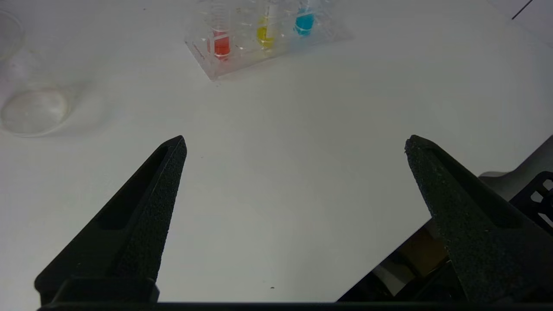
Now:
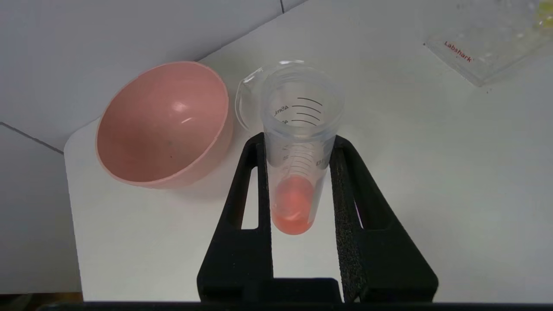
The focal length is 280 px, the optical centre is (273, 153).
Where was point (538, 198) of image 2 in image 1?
[225, 165]
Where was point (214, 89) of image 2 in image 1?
out of view
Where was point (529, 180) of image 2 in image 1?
[224, 152]
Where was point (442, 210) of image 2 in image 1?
hidden
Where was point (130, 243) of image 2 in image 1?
out of view
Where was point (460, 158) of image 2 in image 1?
[182, 132]
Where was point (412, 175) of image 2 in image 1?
[138, 142]
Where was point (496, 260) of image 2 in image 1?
[179, 208]
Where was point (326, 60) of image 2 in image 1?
[99, 38]
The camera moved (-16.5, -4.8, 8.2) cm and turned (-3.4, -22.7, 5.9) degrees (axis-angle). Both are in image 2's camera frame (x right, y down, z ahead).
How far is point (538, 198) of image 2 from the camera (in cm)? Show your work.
Match in image 1: (225, 165)
Lens distortion: small
With the camera's turn undone = (225, 165) rotated by (3.4, 22.7, -5.9) degrees = (338, 147)
Shift in x = 338 - 538 = -200 px
Pixels from centre = 338 - 273 = 65 px
Depth = (focal length * move right - pixels from centre * move ahead) / shift = (280 * (-16.5) - 65 * 8.2) / (-200) = (-4620 - 533) / (-200) = -5153 / (-200) = 25.8 cm
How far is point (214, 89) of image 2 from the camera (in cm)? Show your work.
Match in image 1: out of view, so can't triangulate
Depth ≈ 31.7 cm
